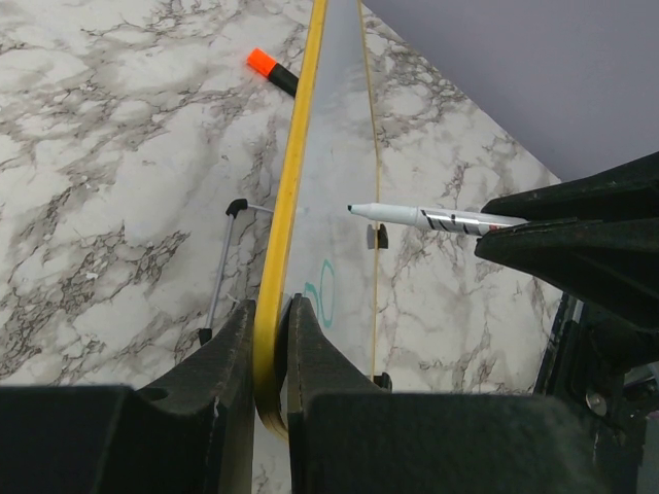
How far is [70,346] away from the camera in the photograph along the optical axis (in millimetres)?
309

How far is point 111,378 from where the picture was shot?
0.312m

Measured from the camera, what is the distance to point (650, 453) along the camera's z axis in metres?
0.534

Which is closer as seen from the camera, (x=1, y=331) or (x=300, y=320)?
(x=300, y=320)

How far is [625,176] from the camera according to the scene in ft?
0.577

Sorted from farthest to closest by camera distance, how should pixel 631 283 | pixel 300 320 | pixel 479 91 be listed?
pixel 479 91
pixel 631 283
pixel 300 320

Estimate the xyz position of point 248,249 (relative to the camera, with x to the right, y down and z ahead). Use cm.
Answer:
(-7.7, 0.2, 42.0)

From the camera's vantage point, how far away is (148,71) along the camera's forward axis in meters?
0.469

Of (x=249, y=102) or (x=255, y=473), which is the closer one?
(x=255, y=473)

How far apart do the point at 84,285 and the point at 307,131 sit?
25.7 cm

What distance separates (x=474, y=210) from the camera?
2.015 feet

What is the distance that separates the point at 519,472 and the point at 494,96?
834 millimetres

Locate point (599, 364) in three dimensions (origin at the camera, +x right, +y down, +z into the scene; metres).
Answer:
(0.325, 0.142, 0.557)

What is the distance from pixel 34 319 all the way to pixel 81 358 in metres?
0.045

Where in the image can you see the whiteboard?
(334, 165)

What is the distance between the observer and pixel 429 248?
0.538 metres

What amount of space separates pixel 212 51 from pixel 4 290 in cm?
36.3

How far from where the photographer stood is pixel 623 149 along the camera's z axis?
28.64 inches
